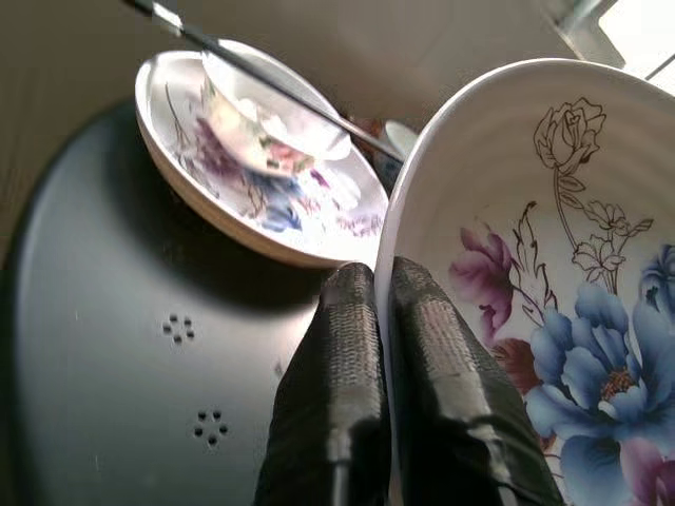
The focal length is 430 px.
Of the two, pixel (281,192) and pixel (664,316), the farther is pixel (281,192).
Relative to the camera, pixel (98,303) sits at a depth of 7.9 inches.
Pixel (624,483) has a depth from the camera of 4.8 inches.
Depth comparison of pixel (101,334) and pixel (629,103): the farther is pixel (101,334).
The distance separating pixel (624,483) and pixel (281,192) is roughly 11.4 inches.
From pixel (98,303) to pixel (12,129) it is 19.2 inches.
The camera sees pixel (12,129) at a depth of 21.3 inches.
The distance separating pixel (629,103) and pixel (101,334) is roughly 9.0 inches.
